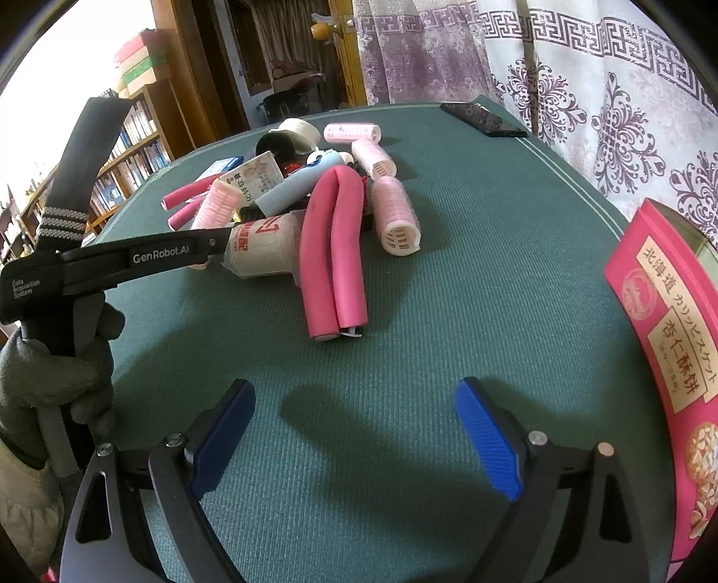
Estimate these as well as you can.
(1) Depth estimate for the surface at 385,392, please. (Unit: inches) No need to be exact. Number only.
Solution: 5
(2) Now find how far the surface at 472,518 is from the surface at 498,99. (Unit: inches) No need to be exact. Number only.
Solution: 23
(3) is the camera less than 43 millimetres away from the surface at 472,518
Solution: Nope.
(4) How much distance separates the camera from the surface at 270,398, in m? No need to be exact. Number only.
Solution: 0.12
